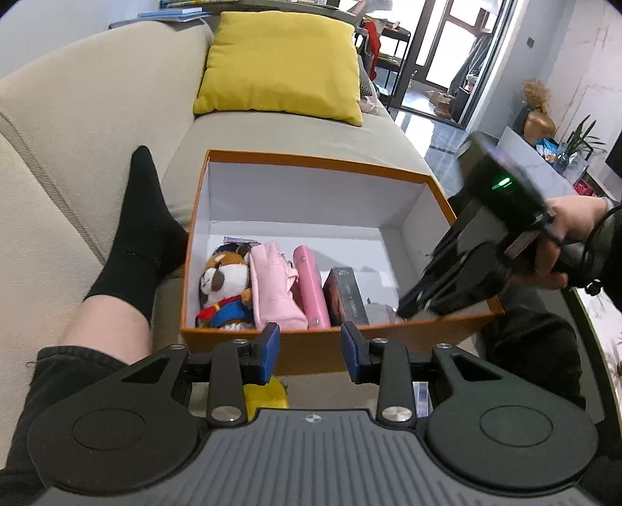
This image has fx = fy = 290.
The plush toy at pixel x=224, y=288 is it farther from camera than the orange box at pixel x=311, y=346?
yes
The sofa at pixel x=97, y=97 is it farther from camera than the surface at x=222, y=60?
no
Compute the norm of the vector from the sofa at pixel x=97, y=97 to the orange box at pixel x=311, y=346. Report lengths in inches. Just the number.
16.5
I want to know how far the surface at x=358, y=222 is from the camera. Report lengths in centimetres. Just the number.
41.4
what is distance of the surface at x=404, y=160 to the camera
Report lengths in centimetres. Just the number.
64.3
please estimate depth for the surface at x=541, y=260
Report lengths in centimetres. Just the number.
17.1
